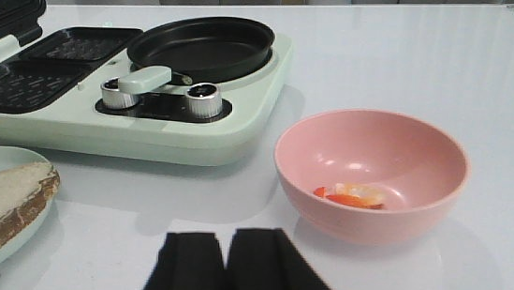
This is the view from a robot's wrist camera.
The camera sees the pink bowl seen at column 373, row 173 at a depth of 385 mm.
